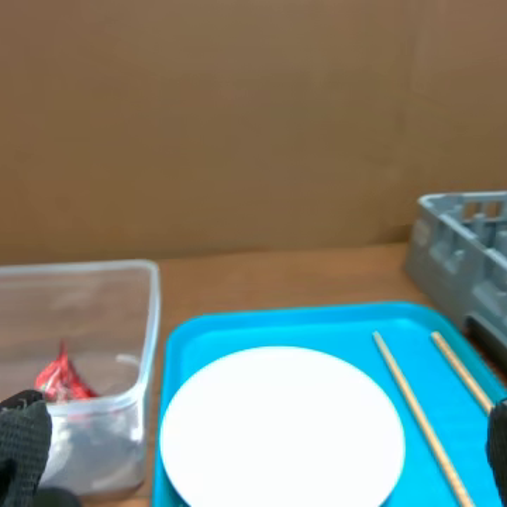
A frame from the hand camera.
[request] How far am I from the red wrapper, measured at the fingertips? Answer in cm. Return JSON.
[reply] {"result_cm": 35.3}
